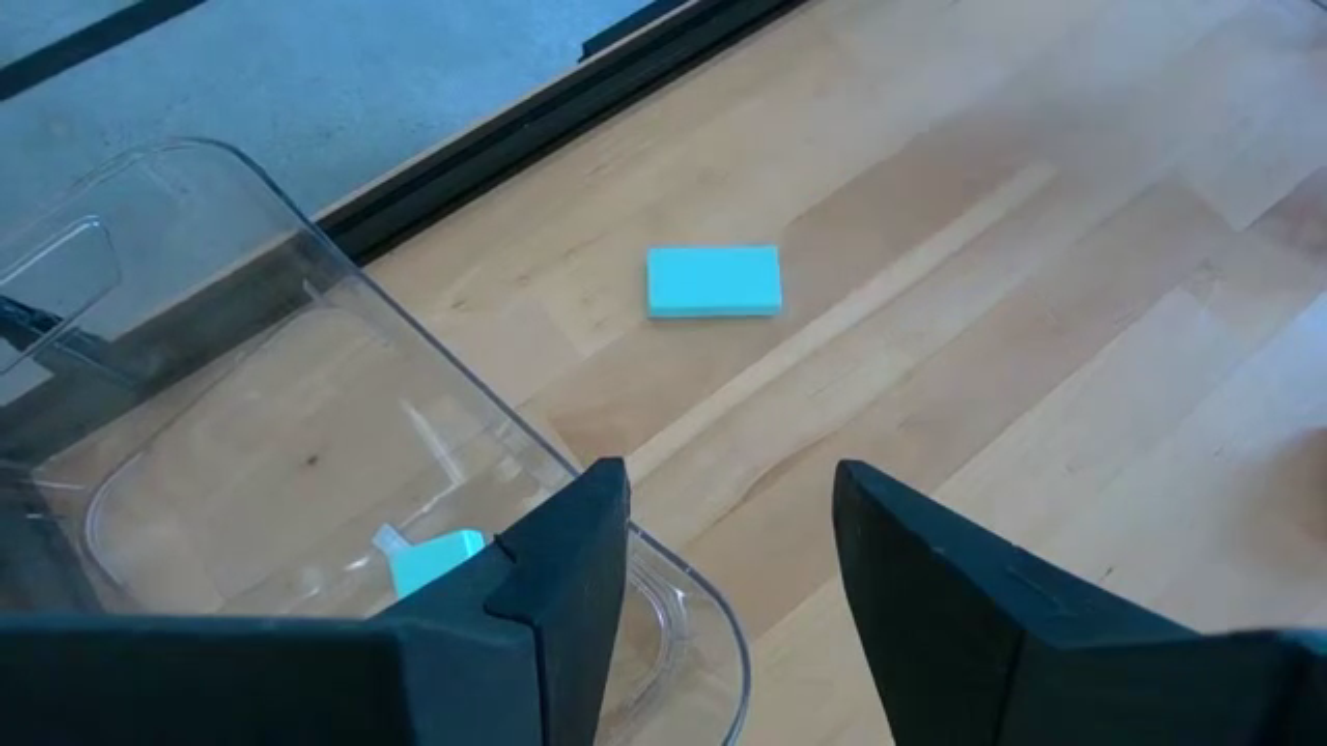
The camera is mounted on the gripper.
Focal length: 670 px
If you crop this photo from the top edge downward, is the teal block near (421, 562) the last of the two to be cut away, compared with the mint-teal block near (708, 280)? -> Yes.
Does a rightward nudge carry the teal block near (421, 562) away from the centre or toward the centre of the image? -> Toward the centre.
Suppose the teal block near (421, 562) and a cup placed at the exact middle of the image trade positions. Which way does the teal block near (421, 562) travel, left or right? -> Right.
